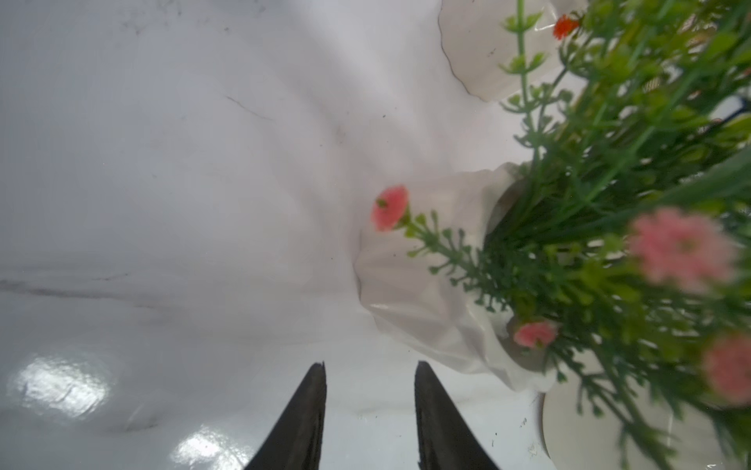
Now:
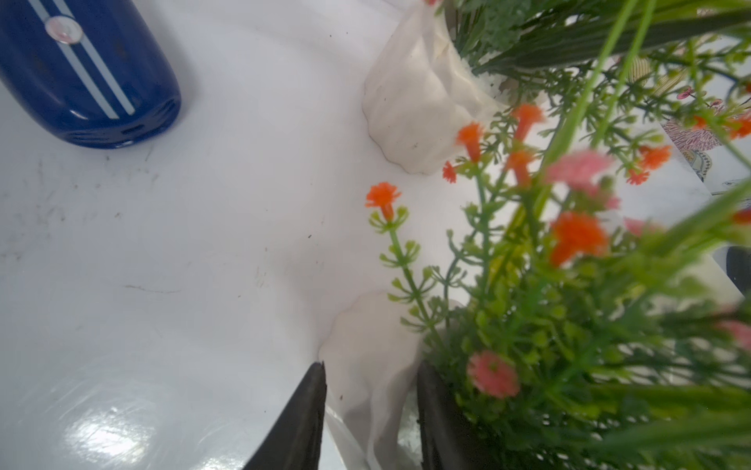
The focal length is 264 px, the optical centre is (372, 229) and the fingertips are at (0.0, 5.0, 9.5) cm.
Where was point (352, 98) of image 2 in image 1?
[430, 8]
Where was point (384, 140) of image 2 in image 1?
[453, 53]
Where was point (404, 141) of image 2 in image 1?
[482, 48]
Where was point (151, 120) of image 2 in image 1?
out of view
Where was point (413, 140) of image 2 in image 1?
[491, 46]
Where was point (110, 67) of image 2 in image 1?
out of view
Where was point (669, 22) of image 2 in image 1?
out of view
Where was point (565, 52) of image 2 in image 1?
out of view
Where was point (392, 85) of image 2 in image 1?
out of view
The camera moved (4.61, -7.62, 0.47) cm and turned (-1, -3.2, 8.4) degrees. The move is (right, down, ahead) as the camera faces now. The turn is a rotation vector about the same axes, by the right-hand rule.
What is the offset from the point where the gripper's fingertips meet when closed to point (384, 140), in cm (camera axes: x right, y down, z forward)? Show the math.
Match in image 1: (453, 53)
Lens distortion: small
Without the rotation = (453, 53) rotated by (1, 3.2, -8.4) degrees = (443, 32)
Parallax in y = 32 - 140 = -108 px
Pixels from centre = 32 - 229 = -197 px
Depth = (focal length · move down - pixels from centre · move ahead) / parallax = (264 · (-7.62) - (-197) · 0.47) / (-108) = (-2011.68 - (-92.59)) / (-108) = -1919.09 / (-108) = 17.8 cm
Right of the camera ≈ 0.8 cm
Down from the camera ≈ -5.6 cm
From the fingertips = (right, down, depth) - fingertips = (0.8, -5.6, 17.8) - (0.0, 5.0, 9.5) = (0.8, -10.6, 8.3) cm
If I closed now, would that point be between the fingertips? no
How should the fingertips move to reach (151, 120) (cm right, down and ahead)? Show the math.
Match in image 1: out of view, so can't triangulate
Estimated depth ≈ 12.3 cm
Right of the camera ≈ -10.3 cm
Down from the camera ≈ -4.7 cm
From the fingertips = (right, down, depth) - fingertips = (-10.3, -4.7, 12.3) - (0.0, 5.0, 9.5) = (-10.3, -9.7, 2.8) cm
If I closed now, would that point be between the fingertips? no
